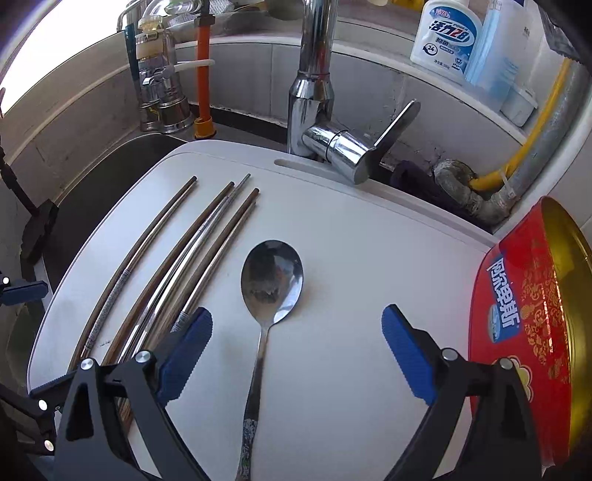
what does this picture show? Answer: It shows a gripper's view of a spoon and chopsticks on a white board by a kitchen faucet.
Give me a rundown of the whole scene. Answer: A white board sits in a sink area with a metal spoon and a group of chopsticks lying on it. A chrome faucet stands behind the board, with bottles on the ledge and a red tin on the right. Black gripper fingers with blue pads reach in from the bottom.
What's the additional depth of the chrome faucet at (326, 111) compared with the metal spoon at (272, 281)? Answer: 6.0 centimeters
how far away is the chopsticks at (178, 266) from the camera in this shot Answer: 14.2 centimeters
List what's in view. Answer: Spoon, chopsticks, white board, faucet, bottles, red tin, hoses and gripper fingers.
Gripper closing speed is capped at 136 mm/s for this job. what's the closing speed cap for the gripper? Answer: The cap is 136 mm/s.
